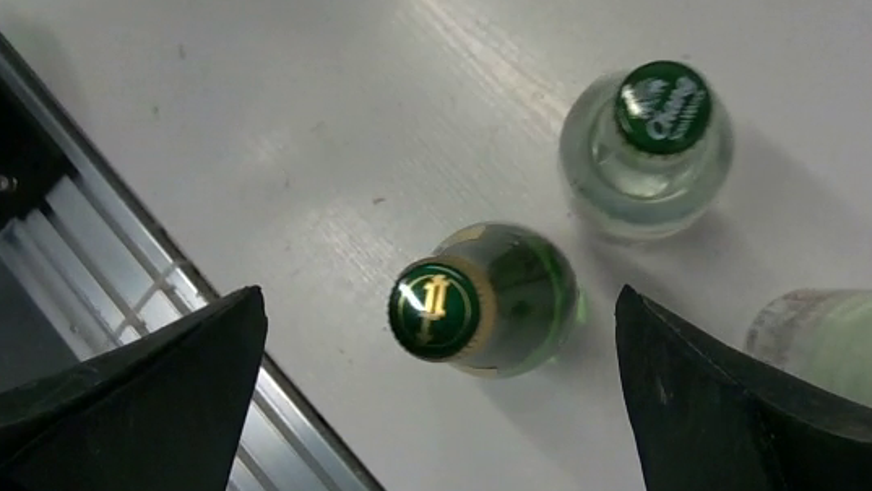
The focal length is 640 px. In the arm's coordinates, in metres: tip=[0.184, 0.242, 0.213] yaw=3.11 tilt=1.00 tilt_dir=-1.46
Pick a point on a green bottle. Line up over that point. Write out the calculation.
Green bottle: pixel (484, 306)
Spot straight below the gripper: (452, 304)
Gap right in the image ≈ 0.007 m
Gap up in the image ≈ -0.001 m
Image right, in the arm's axes = (cos(yaw), sin(yaw)) = (cos(3.11), sin(3.11)) = (-1.000, 0.032)
Image up, in the arm's axes = (-sin(yaw), cos(yaw)) = (-0.032, -1.000)
Move = gap right · image right + gap up · image up = 0.007 · (-1.000, 0.032) + (-0.001) · (-0.032, -1.000) = (-0.007, 0.001) m
New position = tip + move = (0.184, 0.242) + (-0.007, 0.001) = (0.177, 0.243) m
Length of the move = √((-0.007)² + 0.001²) = 0.007 m
Lined up before the move (within 0.02 m)? 0.007 < 0.02, so yes
